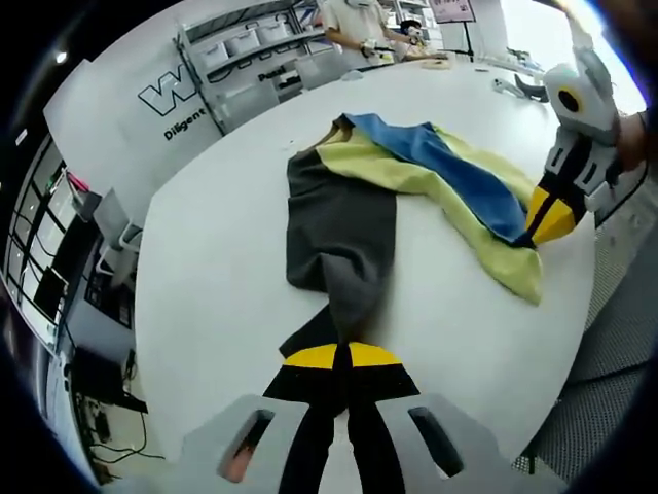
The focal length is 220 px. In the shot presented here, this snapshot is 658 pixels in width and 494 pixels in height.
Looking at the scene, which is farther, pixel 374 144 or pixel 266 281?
pixel 374 144

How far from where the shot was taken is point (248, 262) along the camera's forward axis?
0.252 meters

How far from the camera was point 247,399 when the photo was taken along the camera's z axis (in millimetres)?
53

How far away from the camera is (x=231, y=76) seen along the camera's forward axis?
173.5 cm

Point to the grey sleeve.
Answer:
(345,282)

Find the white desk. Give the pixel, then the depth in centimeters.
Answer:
[205, 288], 24.8 centimeters

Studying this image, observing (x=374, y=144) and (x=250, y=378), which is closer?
(x=250, y=378)

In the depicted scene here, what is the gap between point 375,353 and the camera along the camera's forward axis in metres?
0.094

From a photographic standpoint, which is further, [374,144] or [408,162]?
[374,144]

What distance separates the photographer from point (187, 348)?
19.7 centimetres

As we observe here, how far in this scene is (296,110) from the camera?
675 millimetres

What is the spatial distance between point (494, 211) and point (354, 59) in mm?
1487

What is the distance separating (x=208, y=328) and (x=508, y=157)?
477 millimetres

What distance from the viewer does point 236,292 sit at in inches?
8.98

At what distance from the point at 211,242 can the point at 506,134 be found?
0.567 meters

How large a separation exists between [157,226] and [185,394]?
480 mm

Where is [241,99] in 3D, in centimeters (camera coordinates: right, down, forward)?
(-81.2, -127.6, 145.4)

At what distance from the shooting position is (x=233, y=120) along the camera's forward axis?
1535mm

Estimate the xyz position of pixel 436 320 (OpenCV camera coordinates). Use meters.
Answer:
(0.081, 0.059, 0.152)
